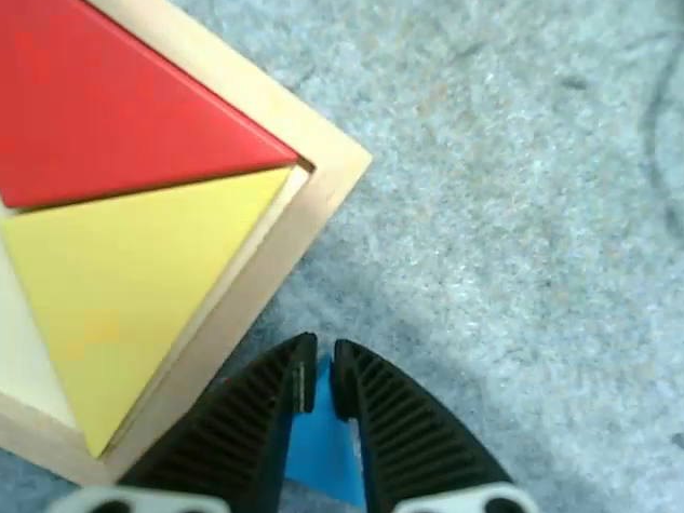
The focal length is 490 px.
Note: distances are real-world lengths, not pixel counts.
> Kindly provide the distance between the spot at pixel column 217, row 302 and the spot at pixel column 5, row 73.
It's about 2.7 in.
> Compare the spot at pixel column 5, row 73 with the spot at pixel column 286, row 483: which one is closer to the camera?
Going with the spot at pixel column 5, row 73.
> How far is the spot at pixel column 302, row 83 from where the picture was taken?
Close to 4.7 in.
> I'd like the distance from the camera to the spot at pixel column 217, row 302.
5.0 in from the camera.
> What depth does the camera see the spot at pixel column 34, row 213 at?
4.5 in or so.
